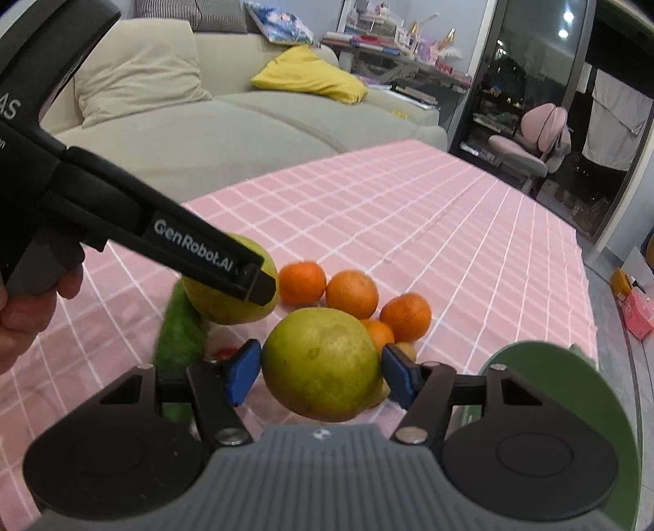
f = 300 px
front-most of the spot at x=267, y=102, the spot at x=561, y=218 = the spot at x=267, y=102
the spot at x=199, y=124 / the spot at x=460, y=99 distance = 2.376 m
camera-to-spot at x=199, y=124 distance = 0.608 m
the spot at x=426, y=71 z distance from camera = 1.380 m
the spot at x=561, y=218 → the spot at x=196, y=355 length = 3.169 m
